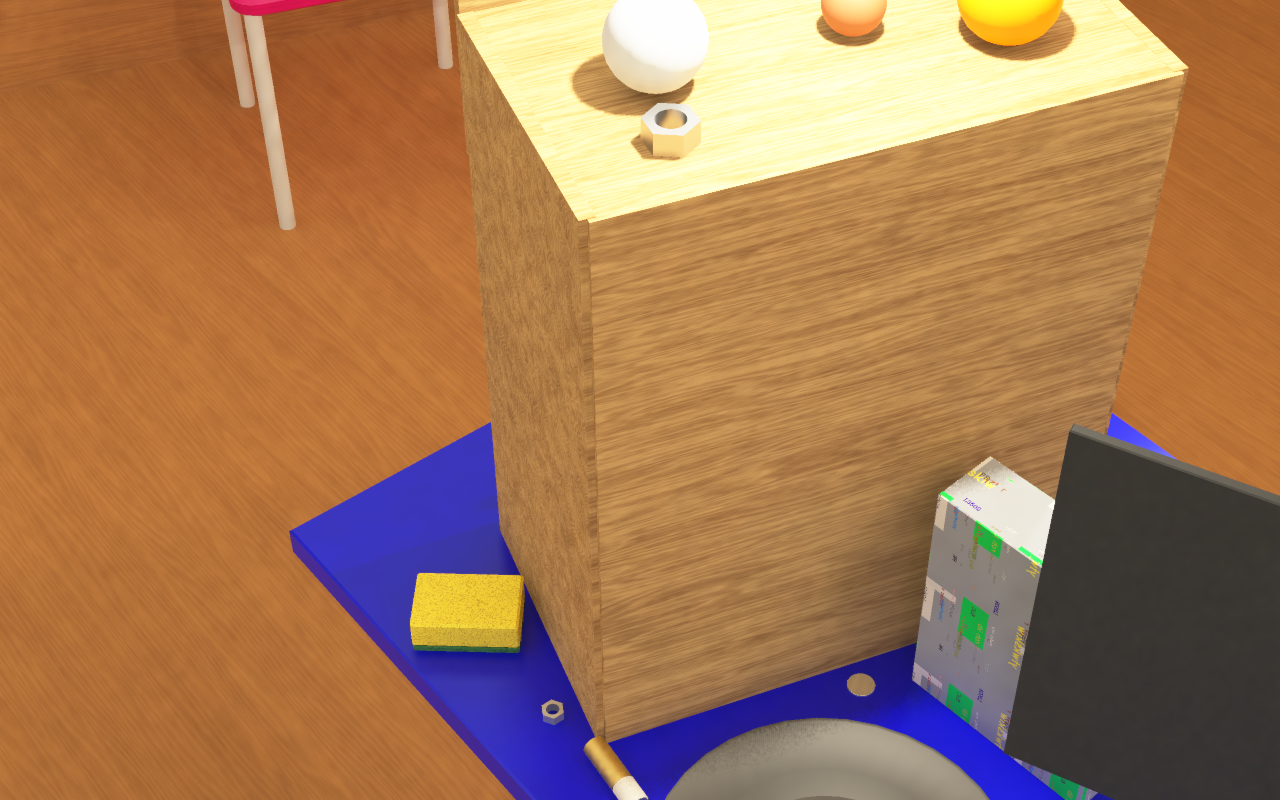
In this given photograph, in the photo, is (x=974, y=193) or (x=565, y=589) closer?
(x=974, y=193)

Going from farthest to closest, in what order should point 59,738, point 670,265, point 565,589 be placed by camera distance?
point 59,738 > point 565,589 > point 670,265

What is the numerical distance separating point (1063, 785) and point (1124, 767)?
12.7cm

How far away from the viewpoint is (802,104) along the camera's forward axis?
4.051ft

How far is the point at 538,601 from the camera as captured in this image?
158.4 cm

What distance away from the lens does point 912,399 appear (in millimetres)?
1370

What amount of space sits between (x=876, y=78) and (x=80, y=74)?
2.783 meters

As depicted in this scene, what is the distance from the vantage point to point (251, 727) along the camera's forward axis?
264.1cm

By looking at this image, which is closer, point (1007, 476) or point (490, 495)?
point (1007, 476)

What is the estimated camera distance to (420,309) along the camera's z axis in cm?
324.8

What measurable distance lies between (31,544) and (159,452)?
0.797 feet

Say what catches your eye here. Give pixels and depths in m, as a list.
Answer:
- nut (553, 717): 1.513 m

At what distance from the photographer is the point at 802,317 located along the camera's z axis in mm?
1273

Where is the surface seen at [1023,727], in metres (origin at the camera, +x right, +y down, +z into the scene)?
(0.265, 0.227, 1.363)

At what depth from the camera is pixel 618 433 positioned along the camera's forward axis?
1.280 metres

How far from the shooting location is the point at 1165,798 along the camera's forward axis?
1.336 metres

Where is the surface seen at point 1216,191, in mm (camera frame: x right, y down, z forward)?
(1012, -366, 3458)

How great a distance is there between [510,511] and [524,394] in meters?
0.197
